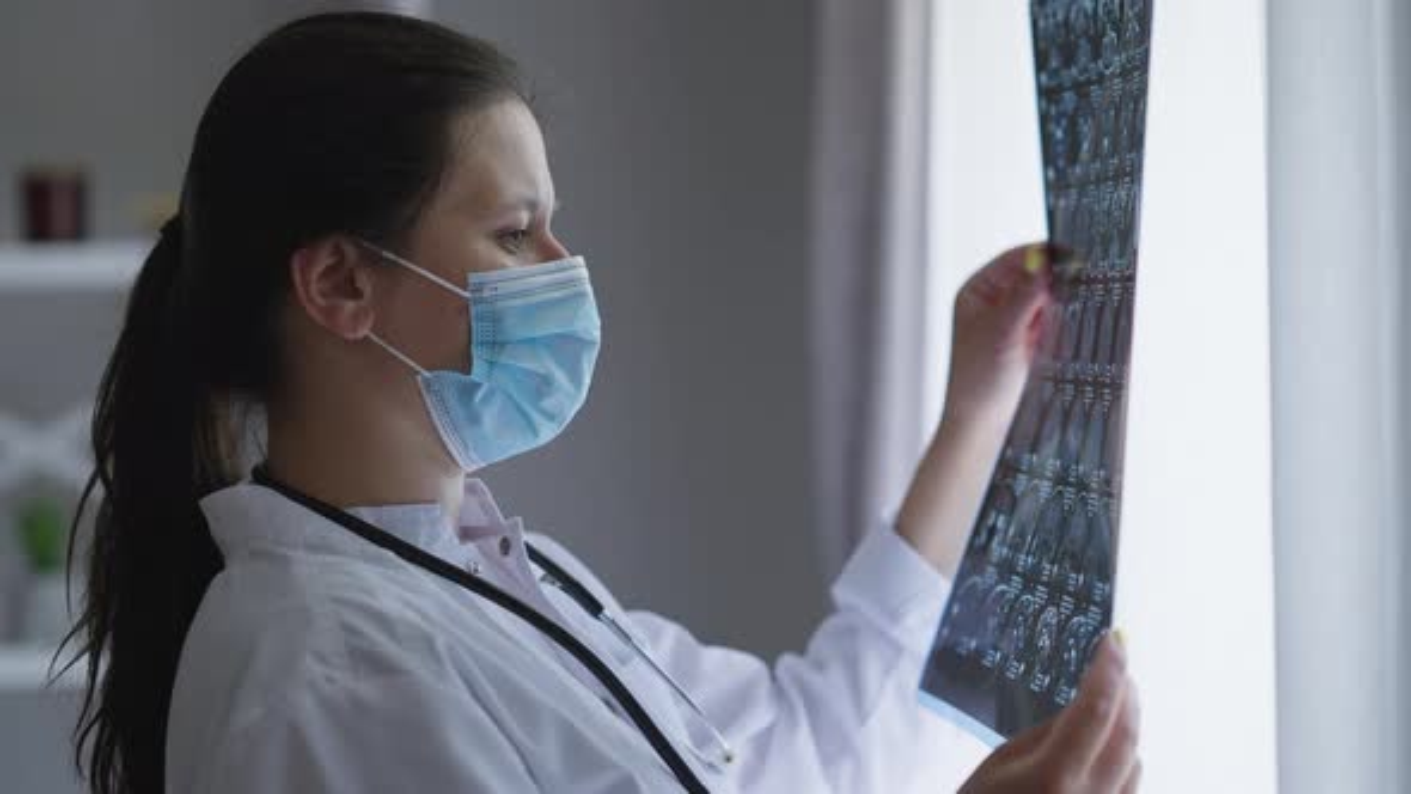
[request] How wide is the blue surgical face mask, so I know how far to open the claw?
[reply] Approximately 0.5 feet.
